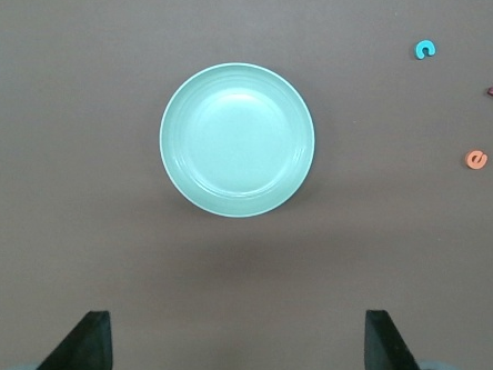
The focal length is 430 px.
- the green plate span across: 195 mm
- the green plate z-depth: 566 mm
